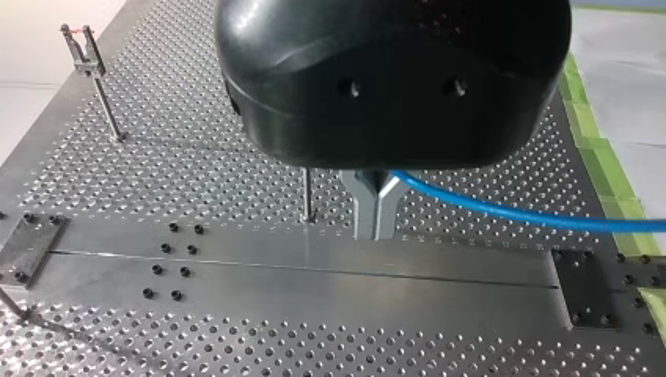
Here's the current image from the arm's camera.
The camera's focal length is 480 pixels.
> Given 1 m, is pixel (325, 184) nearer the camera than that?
Yes.
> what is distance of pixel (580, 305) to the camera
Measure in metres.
The depth is 0.516 m.
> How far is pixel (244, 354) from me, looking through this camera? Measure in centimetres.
47.2 cm, roughly.
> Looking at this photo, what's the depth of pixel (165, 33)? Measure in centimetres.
87.2 cm from the camera.
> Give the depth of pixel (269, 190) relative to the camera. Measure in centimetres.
Around 62.0 cm.
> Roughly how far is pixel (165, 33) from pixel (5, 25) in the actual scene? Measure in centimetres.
Roughly 118.8 cm.
